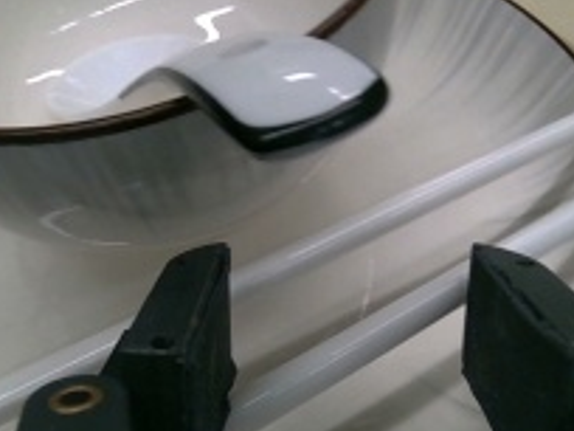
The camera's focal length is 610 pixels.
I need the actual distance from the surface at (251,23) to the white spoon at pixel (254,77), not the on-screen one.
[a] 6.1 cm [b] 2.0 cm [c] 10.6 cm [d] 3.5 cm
c
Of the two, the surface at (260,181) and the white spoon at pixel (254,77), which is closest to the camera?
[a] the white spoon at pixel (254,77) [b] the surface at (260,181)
a
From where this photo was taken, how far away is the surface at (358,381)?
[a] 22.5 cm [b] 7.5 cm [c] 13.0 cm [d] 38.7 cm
c
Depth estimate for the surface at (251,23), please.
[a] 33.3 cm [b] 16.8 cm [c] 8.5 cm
b
